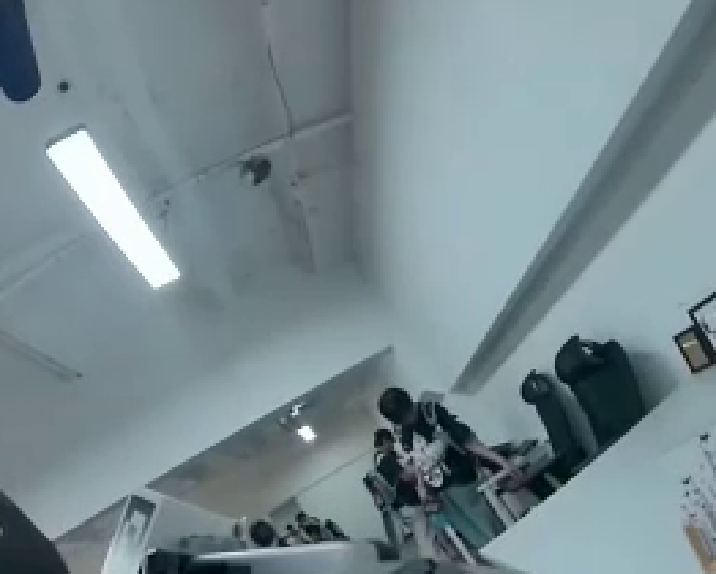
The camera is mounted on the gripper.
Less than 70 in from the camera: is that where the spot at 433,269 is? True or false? False
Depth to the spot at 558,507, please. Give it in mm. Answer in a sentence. The camera is separated from the spot at 558,507 by 805 mm.
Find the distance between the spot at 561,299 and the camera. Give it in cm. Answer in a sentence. Relative to the camera, the spot at 561,299 sits at a depth of 170.1 cm.
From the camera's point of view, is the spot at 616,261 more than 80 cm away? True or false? True
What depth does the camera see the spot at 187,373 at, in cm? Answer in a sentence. Measured from the camera, the spot at 187,373 is 351.1 cm away.
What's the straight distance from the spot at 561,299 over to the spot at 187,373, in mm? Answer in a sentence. In the real scene, the spot at 561,299 and the spot at 187,373 are separated by 3064 mm, point to point.
